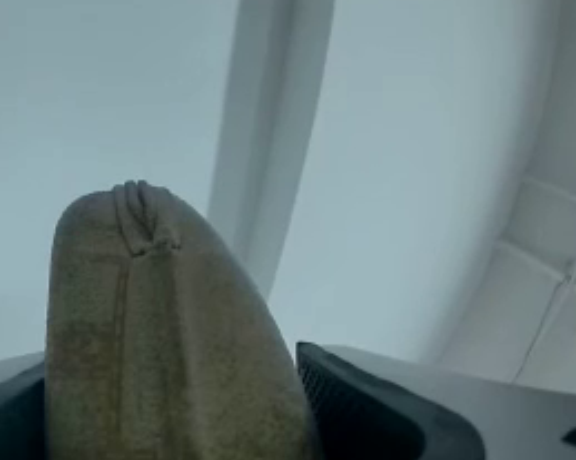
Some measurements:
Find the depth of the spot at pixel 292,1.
783 mm

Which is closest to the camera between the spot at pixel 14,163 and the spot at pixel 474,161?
the spot at pixel 14,163

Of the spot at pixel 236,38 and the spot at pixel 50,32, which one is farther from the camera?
the spot at pixel 236,38

